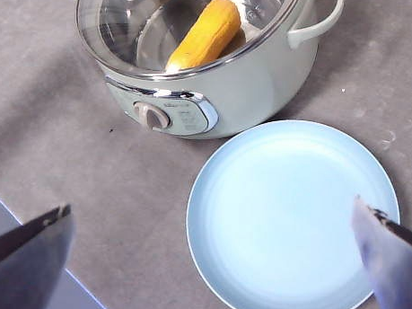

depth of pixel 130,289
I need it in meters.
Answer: 0.082 meters.
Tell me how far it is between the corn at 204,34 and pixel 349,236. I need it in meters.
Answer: 0.254 meters.
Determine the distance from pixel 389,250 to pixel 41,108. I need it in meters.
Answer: 0.557 meters.
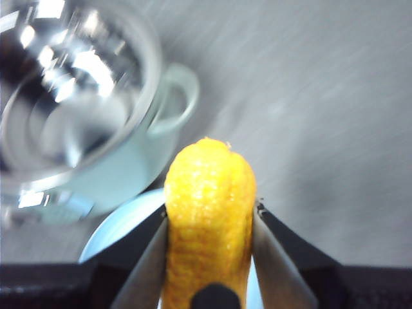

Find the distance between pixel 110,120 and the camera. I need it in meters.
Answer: 0.370 meters.
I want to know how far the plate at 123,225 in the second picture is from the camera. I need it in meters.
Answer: 0.342 meters.
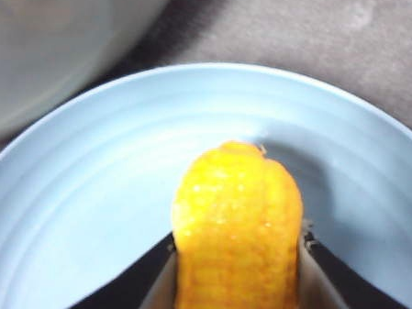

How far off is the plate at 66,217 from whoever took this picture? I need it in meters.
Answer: 0.164 meters.
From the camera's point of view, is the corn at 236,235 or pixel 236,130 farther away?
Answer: Pixel 236,130.
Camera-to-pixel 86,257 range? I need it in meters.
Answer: 0.160 meters.
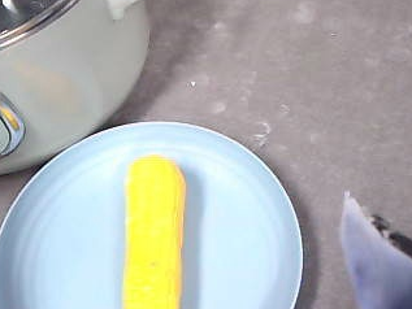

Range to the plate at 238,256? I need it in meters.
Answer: 0.388 meters.
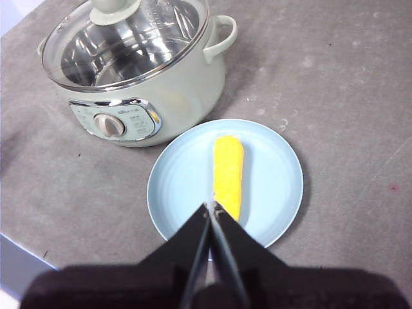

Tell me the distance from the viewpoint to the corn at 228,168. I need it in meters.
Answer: 0.362 meters.
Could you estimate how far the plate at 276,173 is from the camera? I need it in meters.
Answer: 0.380 meters.
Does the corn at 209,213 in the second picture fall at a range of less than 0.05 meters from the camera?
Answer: No.
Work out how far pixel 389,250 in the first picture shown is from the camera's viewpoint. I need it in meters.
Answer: 0.094 meters.
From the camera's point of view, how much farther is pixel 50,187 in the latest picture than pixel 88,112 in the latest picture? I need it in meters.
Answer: 0.078 meters.
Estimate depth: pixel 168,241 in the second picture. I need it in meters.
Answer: 0.115 meters.
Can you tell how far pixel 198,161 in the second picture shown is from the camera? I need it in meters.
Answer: 0.112 meters.
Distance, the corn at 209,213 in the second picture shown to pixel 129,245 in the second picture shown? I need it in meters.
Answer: 0.029 meters.
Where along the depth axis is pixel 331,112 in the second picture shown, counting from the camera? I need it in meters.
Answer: 0.401 meters.
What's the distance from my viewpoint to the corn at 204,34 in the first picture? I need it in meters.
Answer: 0.434 meters.
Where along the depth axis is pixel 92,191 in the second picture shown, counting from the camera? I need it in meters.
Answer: 0.271 meters.
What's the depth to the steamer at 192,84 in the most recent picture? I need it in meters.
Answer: 0.379 meters.
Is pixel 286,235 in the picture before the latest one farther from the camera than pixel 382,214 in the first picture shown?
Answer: Yes.
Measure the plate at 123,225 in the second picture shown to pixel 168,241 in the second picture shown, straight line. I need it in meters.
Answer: 0.248 meters.
